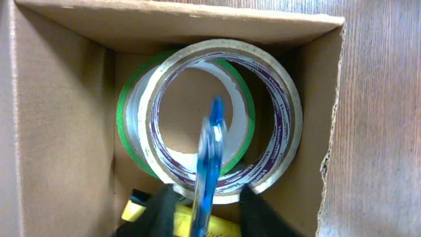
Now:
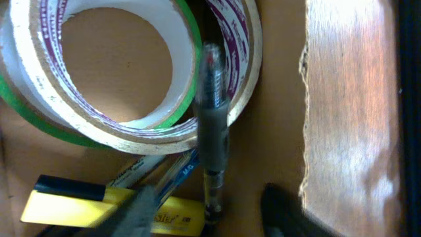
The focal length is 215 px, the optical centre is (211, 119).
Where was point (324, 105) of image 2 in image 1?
[383, 158]
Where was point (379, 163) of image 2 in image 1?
out of view
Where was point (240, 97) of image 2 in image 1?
[276, 170]
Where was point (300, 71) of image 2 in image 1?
[321, 170]
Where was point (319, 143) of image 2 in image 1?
[371, 195]
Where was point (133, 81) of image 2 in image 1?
[201, 124]
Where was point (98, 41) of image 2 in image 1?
[180, 93]
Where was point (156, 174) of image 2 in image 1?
hidden
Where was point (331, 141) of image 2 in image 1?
[387, 194]
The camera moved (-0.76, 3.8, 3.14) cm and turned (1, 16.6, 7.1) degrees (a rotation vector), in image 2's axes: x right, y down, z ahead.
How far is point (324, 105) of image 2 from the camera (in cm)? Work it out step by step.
Same point in image 1: (383, 158)
Lens distortion: small
Without the rotation = (383, 158) rotated by (-1, -16.6, -7.1) degrees = (301, 141)
Parallax in y = 141 - 105 = 36 px
Pixels from centre = 141 - 119 = 22 px
Depth = (focal length * move down - pixels from centre * move ahead) / parallax = (215 * 3.8 - 22 * 3.14) / 36 = (817 - 69.08) / 36 = 747.92 / 36 = 20.8 cm
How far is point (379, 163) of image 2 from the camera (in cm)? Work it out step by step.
Same point in image 1: out of view, so can't triangulate
Depth ~ 24.8 cm
